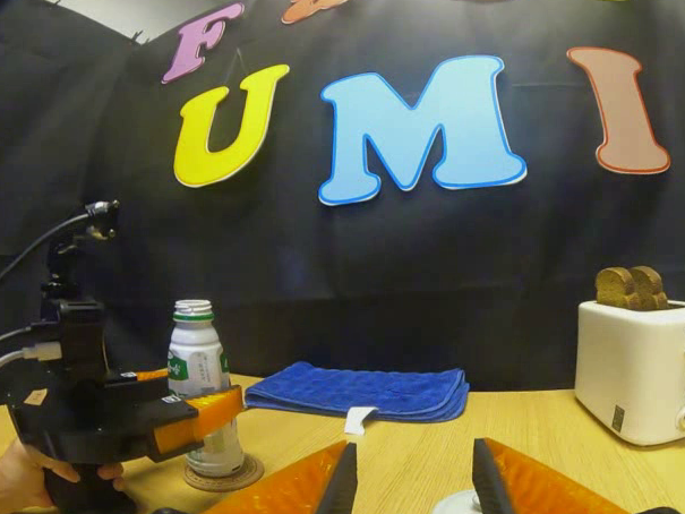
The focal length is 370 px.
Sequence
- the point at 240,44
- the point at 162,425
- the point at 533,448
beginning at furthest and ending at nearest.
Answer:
the point at 240,44 → the point at 533,448 → the point at 162,425

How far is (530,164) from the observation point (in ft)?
1.678

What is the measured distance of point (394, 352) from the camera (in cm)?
60.4

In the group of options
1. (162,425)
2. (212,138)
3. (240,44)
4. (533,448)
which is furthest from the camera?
(240,44)

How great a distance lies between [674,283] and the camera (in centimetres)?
39.6

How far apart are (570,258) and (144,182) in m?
1.042

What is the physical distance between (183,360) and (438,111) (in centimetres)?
58.6

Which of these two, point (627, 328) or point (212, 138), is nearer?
point (627, 328)

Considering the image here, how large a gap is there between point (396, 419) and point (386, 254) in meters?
0.307

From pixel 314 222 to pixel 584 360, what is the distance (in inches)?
20.67

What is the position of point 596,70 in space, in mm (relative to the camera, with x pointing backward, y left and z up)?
(-463, -443, 422)

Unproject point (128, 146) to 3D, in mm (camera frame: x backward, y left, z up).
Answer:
(-983, 721, 422)

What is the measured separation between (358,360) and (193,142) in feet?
2.325

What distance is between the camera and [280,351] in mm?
701

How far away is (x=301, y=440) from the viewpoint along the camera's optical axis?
0.406m

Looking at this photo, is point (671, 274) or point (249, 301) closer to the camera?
point (671, 274)

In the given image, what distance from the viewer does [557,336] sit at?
1.589 feet

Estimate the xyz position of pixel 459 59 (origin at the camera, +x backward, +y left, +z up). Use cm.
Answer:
(-58.5, -20.4, 45.1)

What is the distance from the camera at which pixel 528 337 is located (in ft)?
1.659

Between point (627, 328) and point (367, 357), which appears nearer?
point (627, 328)

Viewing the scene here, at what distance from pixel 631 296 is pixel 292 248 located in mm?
570

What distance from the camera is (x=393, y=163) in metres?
0.609

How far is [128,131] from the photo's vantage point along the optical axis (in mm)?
1011
